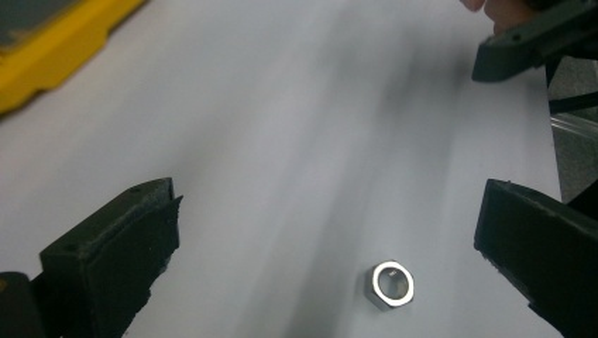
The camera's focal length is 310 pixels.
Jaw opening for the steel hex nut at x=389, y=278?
0.9 inches
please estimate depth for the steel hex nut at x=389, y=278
6.1 inches
